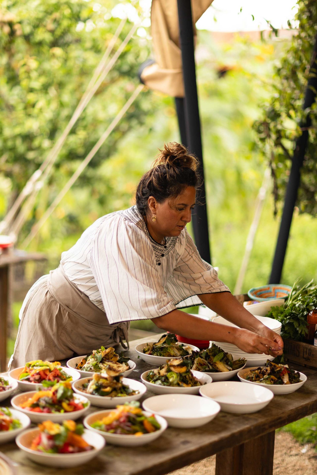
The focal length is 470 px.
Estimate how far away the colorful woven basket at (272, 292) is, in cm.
259.4
